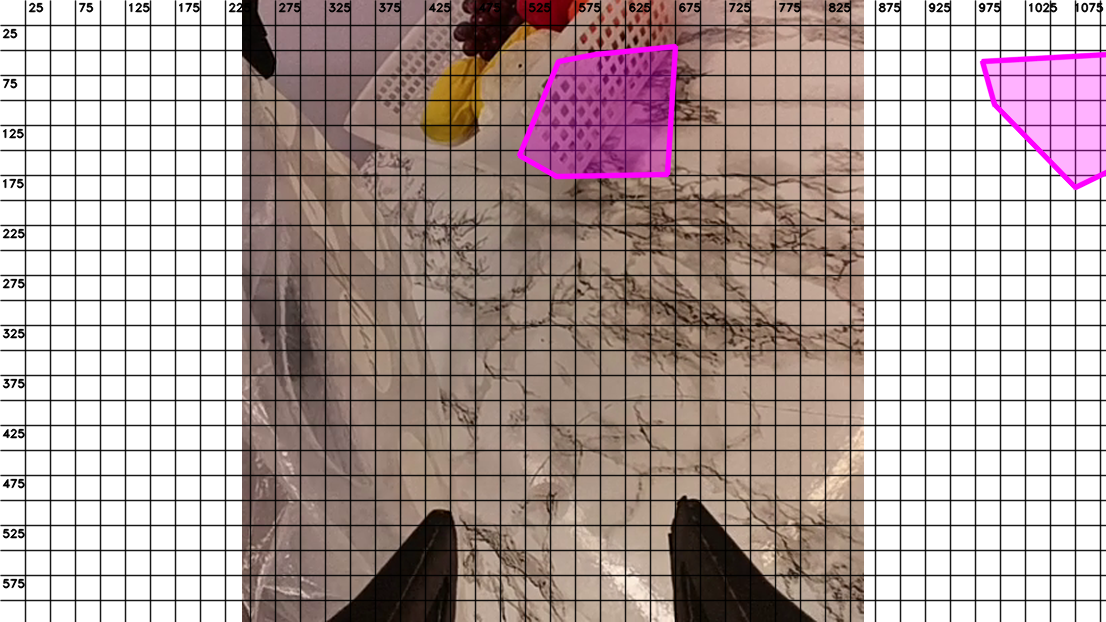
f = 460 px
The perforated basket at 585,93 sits 27 cm from the gripper's fingertips.
